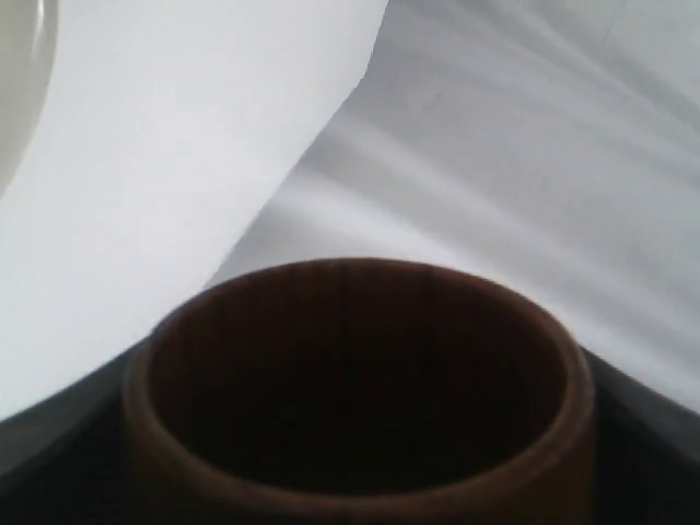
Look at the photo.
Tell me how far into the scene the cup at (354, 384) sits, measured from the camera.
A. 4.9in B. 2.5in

A

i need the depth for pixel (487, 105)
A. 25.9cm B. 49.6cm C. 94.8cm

C

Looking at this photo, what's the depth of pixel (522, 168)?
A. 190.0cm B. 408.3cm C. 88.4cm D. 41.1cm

C

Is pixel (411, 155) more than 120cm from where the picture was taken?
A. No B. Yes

A

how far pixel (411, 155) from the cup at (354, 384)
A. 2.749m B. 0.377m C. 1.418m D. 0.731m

D

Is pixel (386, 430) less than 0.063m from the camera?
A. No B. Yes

A

